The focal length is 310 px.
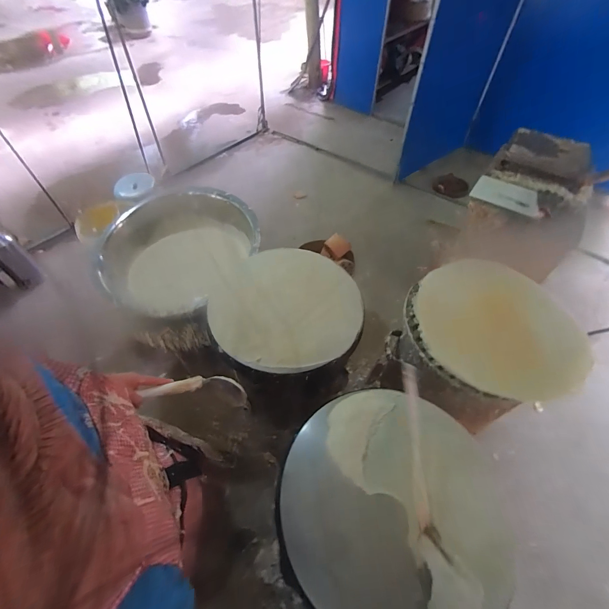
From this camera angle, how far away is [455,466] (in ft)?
1.80

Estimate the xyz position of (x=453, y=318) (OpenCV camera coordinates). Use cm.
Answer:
(47.3, 4.4, 98.8)

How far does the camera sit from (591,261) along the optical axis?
216.5 cm

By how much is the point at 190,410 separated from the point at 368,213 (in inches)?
70.02

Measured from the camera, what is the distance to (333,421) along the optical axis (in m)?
0.63

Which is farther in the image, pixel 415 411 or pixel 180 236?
pixel 180 236

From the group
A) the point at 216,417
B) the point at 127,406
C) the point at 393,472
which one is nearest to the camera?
the point at 127,406

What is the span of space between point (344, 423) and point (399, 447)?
0.356 ft

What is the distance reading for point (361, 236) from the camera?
220.7 centimetres

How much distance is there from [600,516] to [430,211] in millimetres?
1870

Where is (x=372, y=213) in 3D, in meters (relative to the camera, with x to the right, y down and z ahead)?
(0.512, -0.684, 2.329)

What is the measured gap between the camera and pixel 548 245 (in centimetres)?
149.6

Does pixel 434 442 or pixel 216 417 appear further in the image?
pixel 216 417

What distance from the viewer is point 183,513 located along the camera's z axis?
49.1cm

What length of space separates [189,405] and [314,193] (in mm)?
1785

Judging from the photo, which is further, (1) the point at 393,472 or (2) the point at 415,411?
(2) the point at 415,411

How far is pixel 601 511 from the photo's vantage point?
1.32m

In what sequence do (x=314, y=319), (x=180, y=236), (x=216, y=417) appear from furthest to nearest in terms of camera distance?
(x=216, y=417) → (x=180, y=236) → (x=314, y=319)

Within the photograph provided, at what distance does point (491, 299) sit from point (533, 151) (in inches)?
39.04

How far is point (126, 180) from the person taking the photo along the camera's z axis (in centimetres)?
203.9

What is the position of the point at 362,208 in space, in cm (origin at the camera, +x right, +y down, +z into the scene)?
(44.3, -72.7, 236.6)

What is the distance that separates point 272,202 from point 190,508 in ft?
7.50

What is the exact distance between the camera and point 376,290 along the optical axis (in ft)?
6.20
